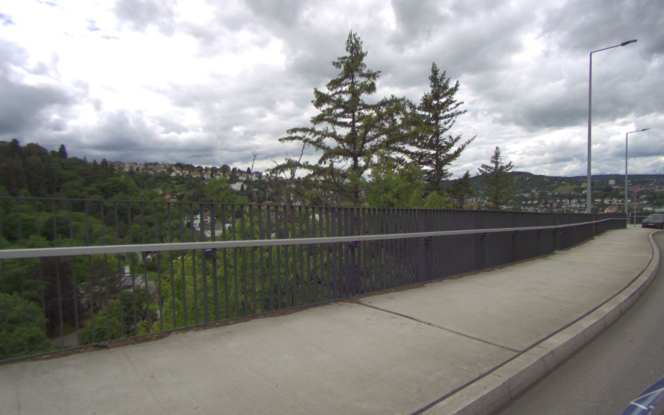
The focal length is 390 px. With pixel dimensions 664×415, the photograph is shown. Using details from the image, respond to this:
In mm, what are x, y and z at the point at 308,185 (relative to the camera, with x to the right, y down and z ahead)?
(-1054, -933, 17034)

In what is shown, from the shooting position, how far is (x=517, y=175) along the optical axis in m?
25.6

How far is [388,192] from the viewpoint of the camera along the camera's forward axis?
1040 centimetres

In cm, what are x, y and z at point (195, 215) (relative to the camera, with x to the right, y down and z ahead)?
(-142, 8, 401)

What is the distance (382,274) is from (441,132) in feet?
50.3

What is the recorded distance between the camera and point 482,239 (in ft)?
27.6

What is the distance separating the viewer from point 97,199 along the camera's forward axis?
11.5 feet

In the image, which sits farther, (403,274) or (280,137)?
(280,137)

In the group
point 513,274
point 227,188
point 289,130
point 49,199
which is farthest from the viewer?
point 289,130

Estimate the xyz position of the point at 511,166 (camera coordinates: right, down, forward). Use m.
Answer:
(12.09, -2.67, 25.84)

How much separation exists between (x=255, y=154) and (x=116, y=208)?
364 inches

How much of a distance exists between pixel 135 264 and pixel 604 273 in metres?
9.11

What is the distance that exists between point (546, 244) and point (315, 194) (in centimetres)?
808

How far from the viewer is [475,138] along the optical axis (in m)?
23.8

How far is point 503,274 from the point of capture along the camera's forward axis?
25.7 ft

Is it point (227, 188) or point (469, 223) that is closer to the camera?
point (469, 223)

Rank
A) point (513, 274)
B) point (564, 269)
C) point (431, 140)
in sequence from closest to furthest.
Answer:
point (513, 274) < point (564, 269) < point (431, 140)

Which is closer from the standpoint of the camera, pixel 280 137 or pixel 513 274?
pixel 513 274

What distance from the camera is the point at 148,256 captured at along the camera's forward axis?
375cm

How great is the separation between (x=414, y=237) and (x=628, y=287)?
158 inches

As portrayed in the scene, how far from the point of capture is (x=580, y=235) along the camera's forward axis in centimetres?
1604

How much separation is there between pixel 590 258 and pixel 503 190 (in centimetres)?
1601

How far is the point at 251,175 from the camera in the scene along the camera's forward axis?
12.9 m
